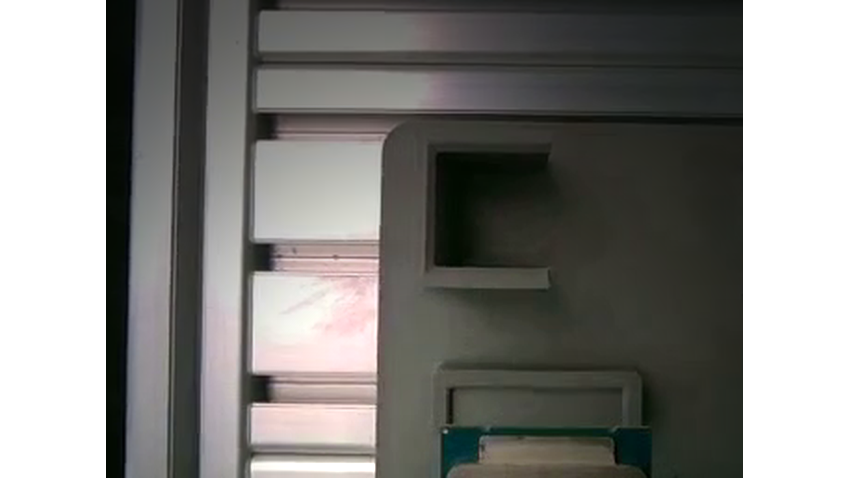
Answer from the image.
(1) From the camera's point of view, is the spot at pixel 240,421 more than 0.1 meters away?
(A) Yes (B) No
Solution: A
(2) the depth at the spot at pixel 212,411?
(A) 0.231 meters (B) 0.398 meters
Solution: A
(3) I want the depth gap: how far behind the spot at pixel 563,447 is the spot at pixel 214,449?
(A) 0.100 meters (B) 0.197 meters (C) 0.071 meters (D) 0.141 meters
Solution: C
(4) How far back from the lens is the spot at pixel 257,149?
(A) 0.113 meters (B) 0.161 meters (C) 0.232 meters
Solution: C
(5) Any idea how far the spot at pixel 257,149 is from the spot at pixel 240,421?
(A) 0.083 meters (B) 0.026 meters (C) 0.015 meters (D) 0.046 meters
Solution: A
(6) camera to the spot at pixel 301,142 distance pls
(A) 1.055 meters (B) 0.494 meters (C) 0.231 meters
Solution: C
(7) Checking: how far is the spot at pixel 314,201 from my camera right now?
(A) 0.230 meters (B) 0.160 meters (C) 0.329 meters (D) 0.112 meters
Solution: A
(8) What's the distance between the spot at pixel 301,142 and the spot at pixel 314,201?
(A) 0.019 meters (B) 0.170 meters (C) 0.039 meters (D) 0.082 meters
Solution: A
